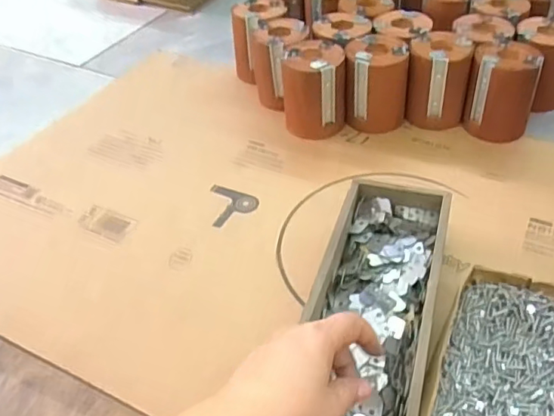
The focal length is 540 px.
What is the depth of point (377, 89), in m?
0.656
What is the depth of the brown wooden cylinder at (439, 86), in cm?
69.2
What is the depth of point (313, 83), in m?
0.644
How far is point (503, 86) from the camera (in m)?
0.629
